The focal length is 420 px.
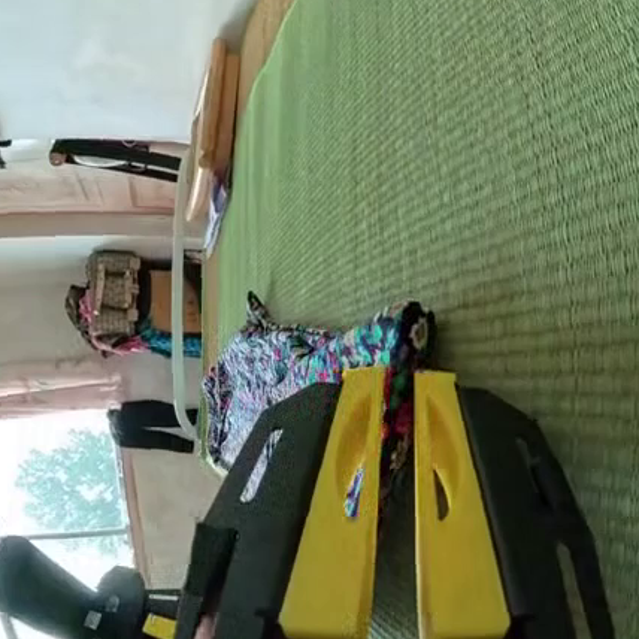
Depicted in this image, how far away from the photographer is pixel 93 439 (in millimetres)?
3190

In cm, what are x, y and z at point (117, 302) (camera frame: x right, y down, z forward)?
(-122.6, -13.1, 246.8)

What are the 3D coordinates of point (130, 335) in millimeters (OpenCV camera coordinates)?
(-1184, 68, 2561)

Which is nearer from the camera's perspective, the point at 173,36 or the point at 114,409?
the point at 173,36

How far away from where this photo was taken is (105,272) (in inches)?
96.47

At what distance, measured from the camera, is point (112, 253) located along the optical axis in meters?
2.492

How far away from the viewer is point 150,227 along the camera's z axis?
7.509ft

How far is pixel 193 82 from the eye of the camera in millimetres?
1119

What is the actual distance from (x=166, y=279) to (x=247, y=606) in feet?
9.214

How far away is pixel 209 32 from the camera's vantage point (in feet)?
3.037

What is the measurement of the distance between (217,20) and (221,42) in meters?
0.060

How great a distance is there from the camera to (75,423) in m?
3.145

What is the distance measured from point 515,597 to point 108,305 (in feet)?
8.946

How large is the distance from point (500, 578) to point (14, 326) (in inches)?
143.65

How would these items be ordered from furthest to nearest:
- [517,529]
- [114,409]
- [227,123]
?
[114,409] > [227,123] > [517,529]

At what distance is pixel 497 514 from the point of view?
6.8 centimetres

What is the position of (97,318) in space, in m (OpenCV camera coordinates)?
(-1.331, -0.039, 2.411)

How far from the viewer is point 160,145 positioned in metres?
1.422

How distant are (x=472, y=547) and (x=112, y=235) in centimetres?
249.7

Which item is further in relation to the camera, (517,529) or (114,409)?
(114,409)

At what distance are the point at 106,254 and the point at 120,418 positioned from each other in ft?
4.356

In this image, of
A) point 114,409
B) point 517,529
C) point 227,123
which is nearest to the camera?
point 517,529
